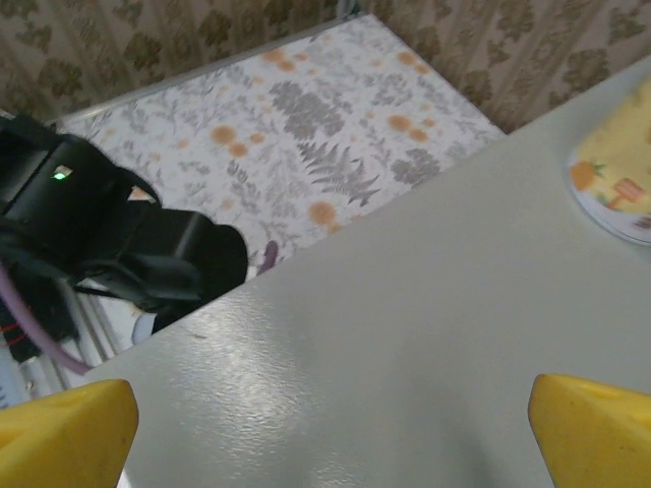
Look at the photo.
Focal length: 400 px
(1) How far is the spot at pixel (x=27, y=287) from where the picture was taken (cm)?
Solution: 48.2 centimeters
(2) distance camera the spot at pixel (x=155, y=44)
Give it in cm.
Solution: 70.6 centimeters
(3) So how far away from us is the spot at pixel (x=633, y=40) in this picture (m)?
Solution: 0.514 meters
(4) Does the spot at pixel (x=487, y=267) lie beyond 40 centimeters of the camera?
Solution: no
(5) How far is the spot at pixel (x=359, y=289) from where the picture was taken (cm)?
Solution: 17.6 centimeters
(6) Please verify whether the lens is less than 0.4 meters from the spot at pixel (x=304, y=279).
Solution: yes
